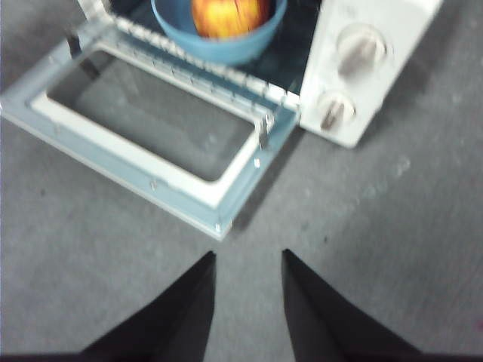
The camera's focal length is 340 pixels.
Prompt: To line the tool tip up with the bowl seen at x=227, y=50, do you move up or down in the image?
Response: To point right at the bowl seen at x=227, y=50, the image-frame shift for the gripper is up.

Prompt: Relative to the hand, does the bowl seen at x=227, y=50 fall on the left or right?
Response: The bowl seen at x=227, y=50 lies to the gripper's left.

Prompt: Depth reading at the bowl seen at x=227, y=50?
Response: The bowl seen at x=227, y=50 appears at a camera distance of 11.6 inches.

